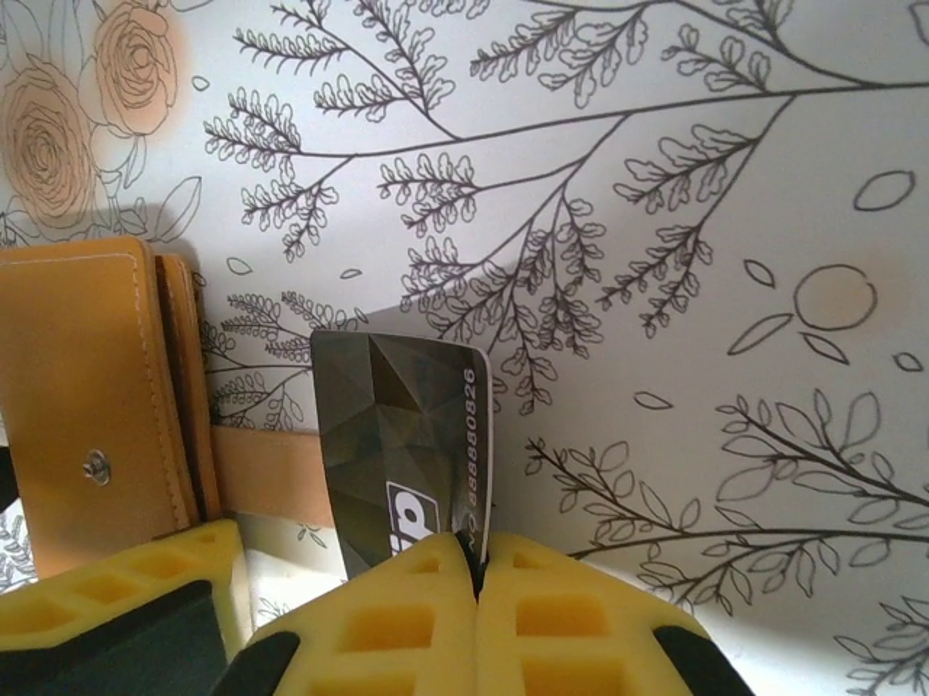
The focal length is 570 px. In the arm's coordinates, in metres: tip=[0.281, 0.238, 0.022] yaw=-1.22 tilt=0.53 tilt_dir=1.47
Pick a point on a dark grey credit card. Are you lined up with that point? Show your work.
Dark grey credit card: pixel (401, 451)
Spot straight below the gripper: (506, 527)
Offset right in the image ≈ -0.017 m
Offset up in the image ≈ 0.016 m
Image right, in the arm's axes = (cos(yaw), sin(yaw)) = (cos(-1.22), sin(-1.22)) = (0.344, -0.939)
Image up, in the arm's axes = (-sin(yaw), cos(yaw)) = (0.939, 0.344)
Move = offset right × image right + offset up × image up = -0.017 × (0.344, -0.939) + 0.016 × (0.939, 0.344) = (0.009, 0.021) m
Goal = tip + move = (0.281, 0.238) + (0.009, 0.021) = (0.290, 0.259) m
Length of the move = √(0.009² + 0.021²) = 0.023 m
Lined up (within 0.02 m)? 0.023 ≥ 0.02, so no
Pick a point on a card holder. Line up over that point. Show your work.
Card holder: pixel (89, 393)
Spot straight below the gripper: (506, 527)
Offset right in the image ≈ -0.097 m
Offset up in the image ≈ 0.018 m
Image right, in the arm's axes = (cos(yaw), sin(yaw)) = (cos(-1.22), sin(-1.22)) = (0.344, -0.939)
Image up, in the arm's axes = (-sin(yaw), cos(yaw)) = (0.939, 0.344)
Move = offset right × image right + offset up × image up = -0.097 × (0.344, -0.939) + 0.018 × (0.939, 0.344) = (-0.016, 0.097) m
Goal = tip + move = (0.281, 0.238) + (-0.016, 0.097) = (0.265, 0.335) m
Length of the move = √((-0.016)² + 0.097²) = 0.098 m
Lined up before moving (within 0.02 m)? 0.098 ≥ 0.02, so no
